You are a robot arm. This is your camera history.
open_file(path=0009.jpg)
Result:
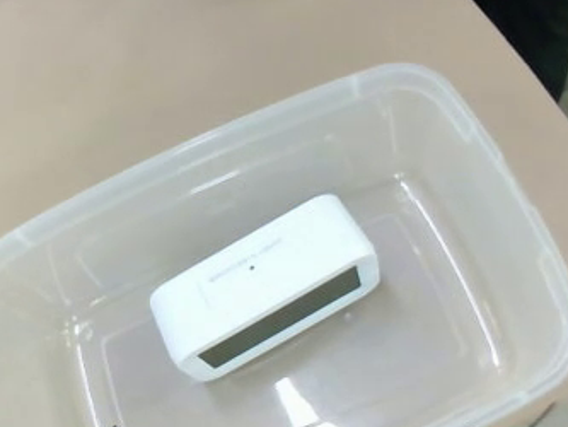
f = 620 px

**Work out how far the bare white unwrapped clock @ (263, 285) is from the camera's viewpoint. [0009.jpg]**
It's 352 mm away.

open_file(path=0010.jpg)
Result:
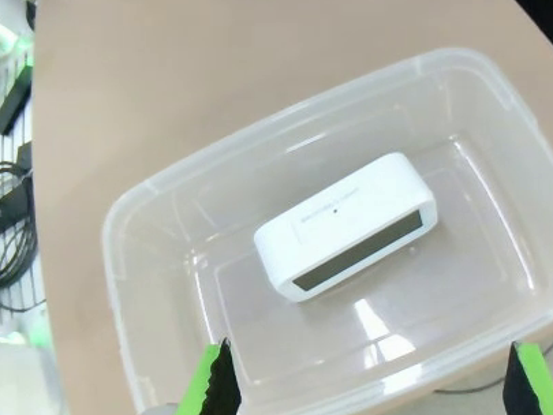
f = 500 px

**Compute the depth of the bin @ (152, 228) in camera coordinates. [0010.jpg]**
I'd say 398 mm.

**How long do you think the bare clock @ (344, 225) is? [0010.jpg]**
I'd say 132 mm.

